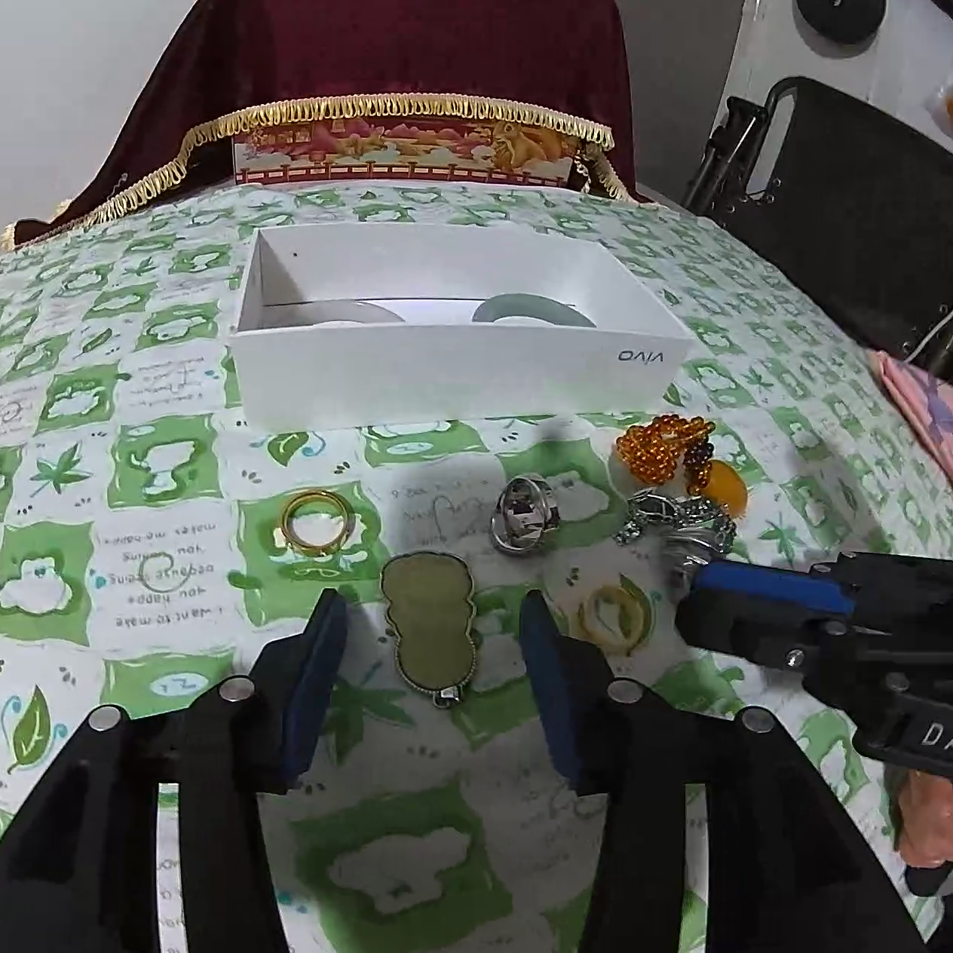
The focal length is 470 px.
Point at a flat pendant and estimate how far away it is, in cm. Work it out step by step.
Pixel: (430, 626)
Edge pixels: (392, 634), (473, 625)
Span in pixels = √((473 - 392)² + (634 - 625)²) = 81 px
Actual span ≈ 2.3 cm
Distance = focal length × actual span / span in pixels = 470 × 2.3 / 81 = 13.3 cm
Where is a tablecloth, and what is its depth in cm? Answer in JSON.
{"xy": [57, 501], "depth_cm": 12.7}
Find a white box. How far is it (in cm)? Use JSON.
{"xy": [457, 379], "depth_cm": 16.7}
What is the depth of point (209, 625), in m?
0.12
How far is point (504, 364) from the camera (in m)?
0.17
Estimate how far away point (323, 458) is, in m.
0.16
